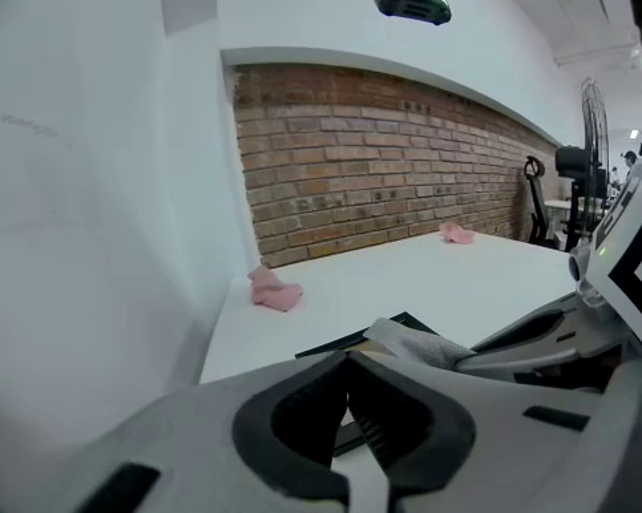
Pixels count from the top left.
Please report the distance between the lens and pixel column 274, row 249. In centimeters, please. 72.1 centimeters
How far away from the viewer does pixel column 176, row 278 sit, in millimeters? 406 millimeters
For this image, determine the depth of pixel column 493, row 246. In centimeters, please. 43.5 centimeters
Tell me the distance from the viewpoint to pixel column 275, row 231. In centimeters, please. 71.0 centimeters
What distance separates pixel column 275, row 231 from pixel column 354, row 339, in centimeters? 55.9 centimeters
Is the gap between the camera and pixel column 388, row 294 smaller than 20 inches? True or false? true
